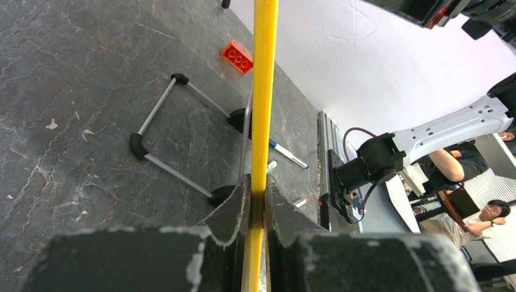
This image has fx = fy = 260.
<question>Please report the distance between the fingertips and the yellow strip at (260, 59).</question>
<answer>82 millimetres</answer>
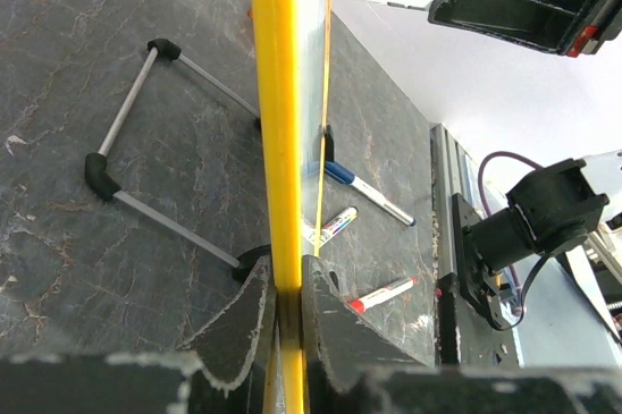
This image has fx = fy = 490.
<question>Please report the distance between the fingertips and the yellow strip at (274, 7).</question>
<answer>90 millimetres</answer>
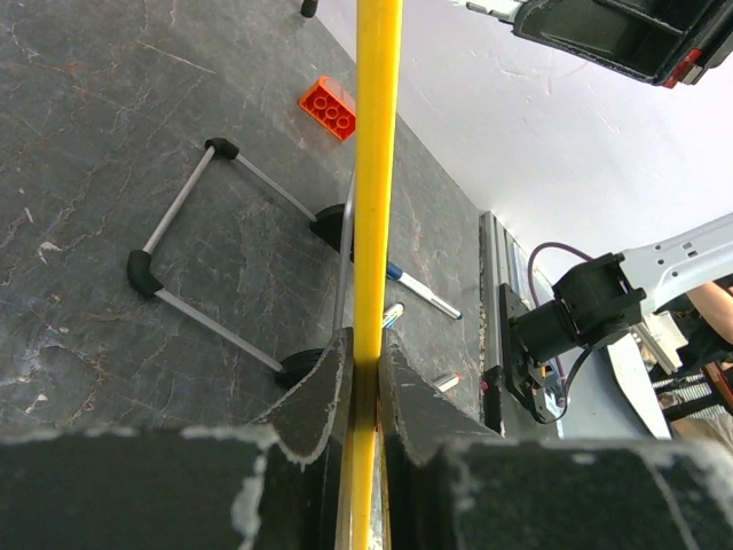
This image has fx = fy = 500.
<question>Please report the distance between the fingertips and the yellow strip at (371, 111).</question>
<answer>83 millimetres</answer>
